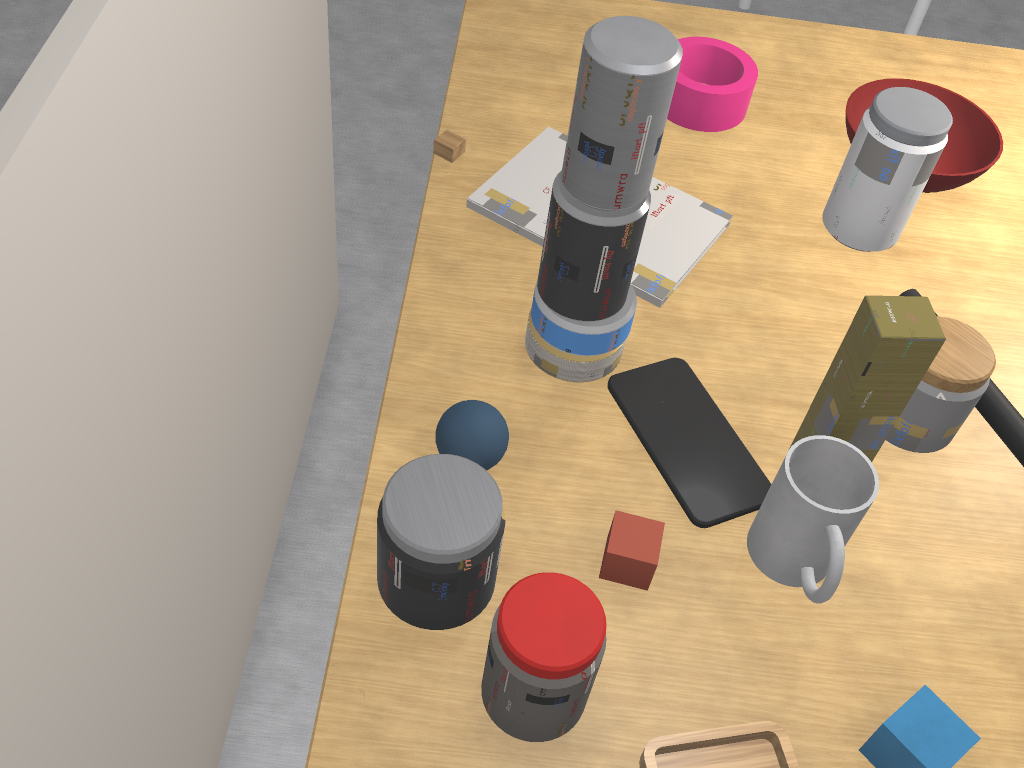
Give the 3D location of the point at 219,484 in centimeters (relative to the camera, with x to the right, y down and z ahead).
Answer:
(-30.5, 10.5, 112.0)

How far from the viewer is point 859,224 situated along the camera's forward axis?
1.027 m

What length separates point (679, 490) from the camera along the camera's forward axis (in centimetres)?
83.9

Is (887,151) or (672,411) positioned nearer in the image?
(672,411)

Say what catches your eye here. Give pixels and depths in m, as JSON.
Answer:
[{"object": "can", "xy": [588, 256], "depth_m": 0.801}, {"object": "phone", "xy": [690, 442], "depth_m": 0.871}]

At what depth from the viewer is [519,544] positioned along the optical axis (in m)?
0.803

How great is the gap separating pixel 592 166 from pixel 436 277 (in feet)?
0.863

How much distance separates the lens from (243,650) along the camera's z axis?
1355 mm

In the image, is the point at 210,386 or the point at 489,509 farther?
the point at 210,386

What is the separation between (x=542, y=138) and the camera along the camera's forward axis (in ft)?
3.622

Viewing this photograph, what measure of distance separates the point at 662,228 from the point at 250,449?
1.793 feet

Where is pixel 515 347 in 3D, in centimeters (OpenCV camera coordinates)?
(0.3, -3.2, 93.0)

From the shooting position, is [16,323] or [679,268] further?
[679,268]

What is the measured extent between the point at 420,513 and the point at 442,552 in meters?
0.031

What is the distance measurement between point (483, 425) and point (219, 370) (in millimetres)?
374

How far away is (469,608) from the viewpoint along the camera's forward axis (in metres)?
0.736

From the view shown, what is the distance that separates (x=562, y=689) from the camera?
2.103ft

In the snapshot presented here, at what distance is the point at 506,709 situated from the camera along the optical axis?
2.228 ft
